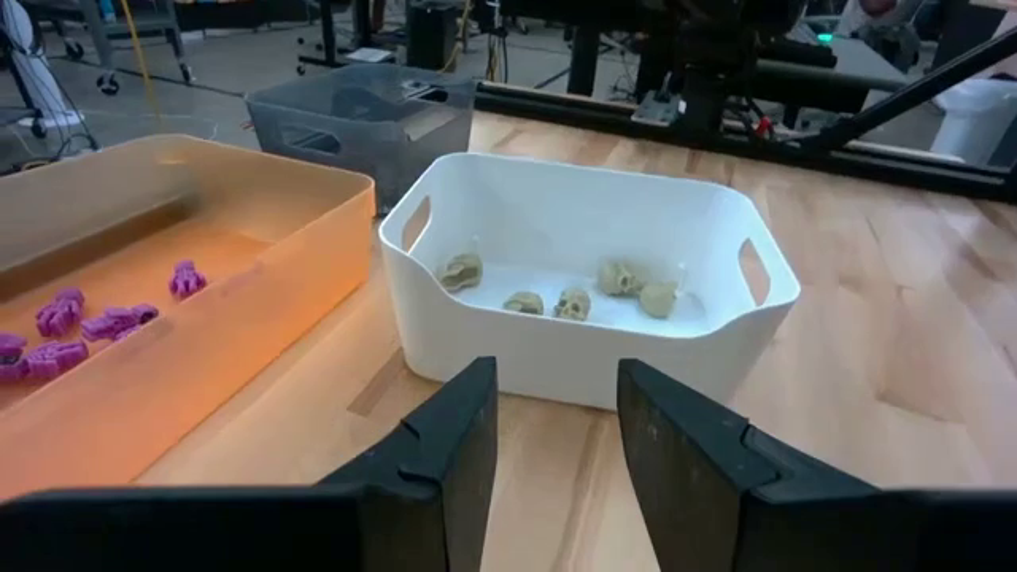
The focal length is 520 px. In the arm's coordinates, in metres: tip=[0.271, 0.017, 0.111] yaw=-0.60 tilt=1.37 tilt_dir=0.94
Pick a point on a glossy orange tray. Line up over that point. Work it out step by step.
Glossy orange tray: at (167, 199)
Where the gripper would land: below the image
Offset right in the image ≈ -0.260 m
Offset up in the image ≈ 0.279 m
Image right, in the arm's axes = (cos(yaw), sin(yaw)) = (cos(-0.60), sin(-0.60)) = (0.825, -0.565)
Image up, in the arm's axes = (-sin(yaw), cos(yaw)) = (0.565, 0.825)
Move = offset right · image right + offset up · image up = -0.260 · (0.825, -0.565) + 0.279 · (0.565, 0.825) = (-0.057, 0.377) m
Goal = tip + move = (0.271, 0.017) + (-0.057, 0.377) = (0.214, 0.394) m
Length of the move = √((-0.057)² + 0.377²) = 0.381 m
Lined up before the move (within 0.02 m)? 0.381 ≥ 0.02, so no
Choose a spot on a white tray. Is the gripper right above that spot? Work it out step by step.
White tray: at (549, 216)
Where the gripper would land: below the image
Offset right in the image ≈ 0.022 m
Offset up in the image ≈ 0.240 m
Image right, in the arm's axes = (cos(yaw), sin(yaw)) = (cos(-0.60), sin(-0.60)) = (0.825, -0.565)
Image up, in the arm's axes = (-sin(yaw), cos(yaw)) = (0.565, 0.825)
Move = offset right · image right + offset up · image up = 0.022 · (0.825, -0.565) + 0.240 · (0.565, 0.825) = (0.154, 0.186) m
Goal = tip + move = (0.271, 0.017) + (0.154, 0.186) = (0.425, 0.203) m
Length of the move = √(0.154² + 0.186²) = 0.241 m
Lined up (within 0.02 m)? 0.241 ≥ 0.02, so no
